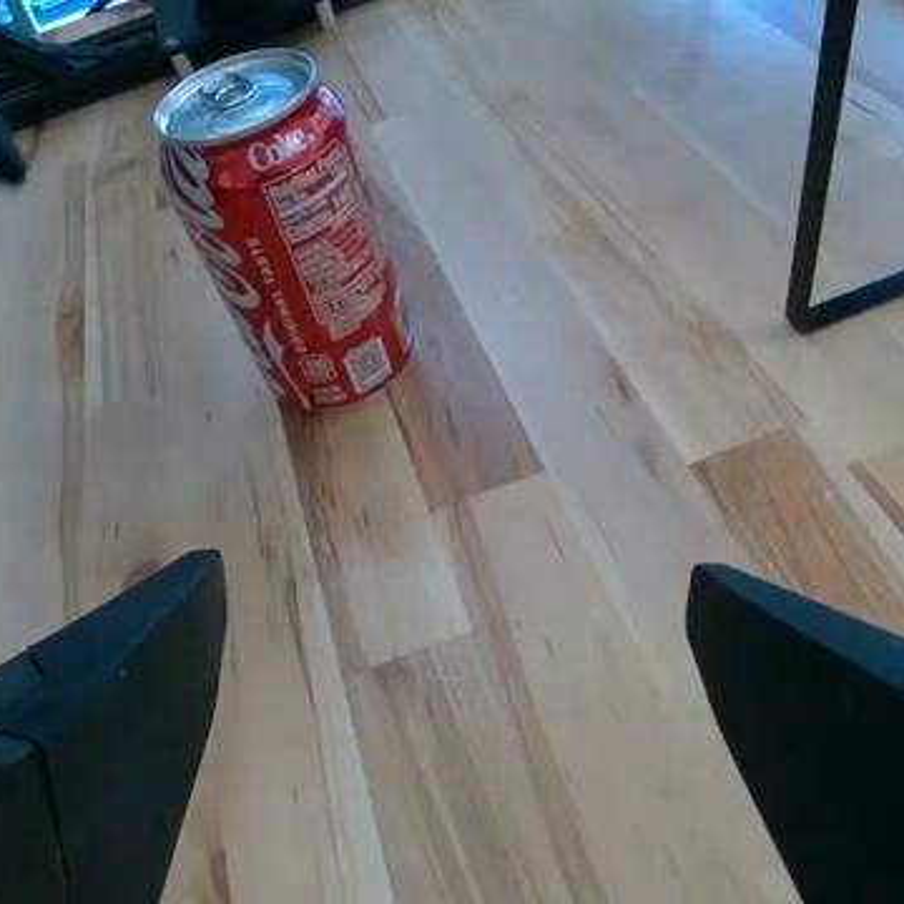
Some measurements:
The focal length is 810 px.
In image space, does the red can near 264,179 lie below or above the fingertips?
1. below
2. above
2
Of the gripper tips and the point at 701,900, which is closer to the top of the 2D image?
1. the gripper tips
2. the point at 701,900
1
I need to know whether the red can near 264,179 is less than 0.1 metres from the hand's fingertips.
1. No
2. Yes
1
